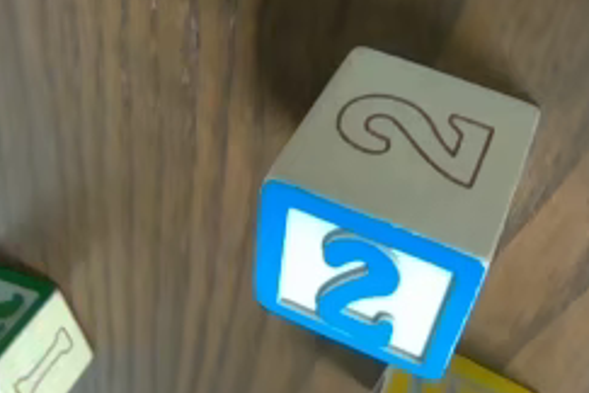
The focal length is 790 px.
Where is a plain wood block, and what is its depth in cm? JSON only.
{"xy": [389, 188], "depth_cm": 9.6}
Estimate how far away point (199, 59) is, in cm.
13.3
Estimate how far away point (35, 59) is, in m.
0.150
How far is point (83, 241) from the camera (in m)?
0.187
